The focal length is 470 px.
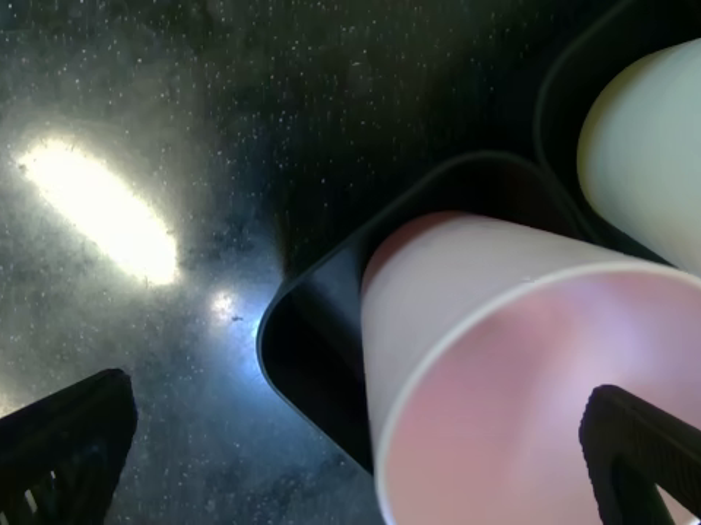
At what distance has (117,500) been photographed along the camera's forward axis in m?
0.188

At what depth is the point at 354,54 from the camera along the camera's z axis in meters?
0.156

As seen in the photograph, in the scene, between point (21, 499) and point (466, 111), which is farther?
point (466, 111)

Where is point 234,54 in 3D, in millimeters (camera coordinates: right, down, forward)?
(-37, -67, 150)

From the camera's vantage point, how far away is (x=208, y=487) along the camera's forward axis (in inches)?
7.59

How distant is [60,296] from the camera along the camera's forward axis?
0.160 m

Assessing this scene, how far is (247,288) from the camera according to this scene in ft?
0.566

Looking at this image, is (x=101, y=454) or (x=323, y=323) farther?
(x=323, y=323)

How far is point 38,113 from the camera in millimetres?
145

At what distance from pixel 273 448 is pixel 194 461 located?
1.26 inches

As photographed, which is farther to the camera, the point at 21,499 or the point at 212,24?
the point at 212,24

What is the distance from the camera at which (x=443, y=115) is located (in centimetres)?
16.8

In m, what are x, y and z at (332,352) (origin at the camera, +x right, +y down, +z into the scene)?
(-0.007, 0.036, 0.188)

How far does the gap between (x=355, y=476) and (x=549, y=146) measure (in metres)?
0.156

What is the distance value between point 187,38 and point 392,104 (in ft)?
0.228

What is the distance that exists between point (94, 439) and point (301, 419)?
0.118 metres

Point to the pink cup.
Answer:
(548,381)

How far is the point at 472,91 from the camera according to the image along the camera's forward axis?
16.7 centimetres
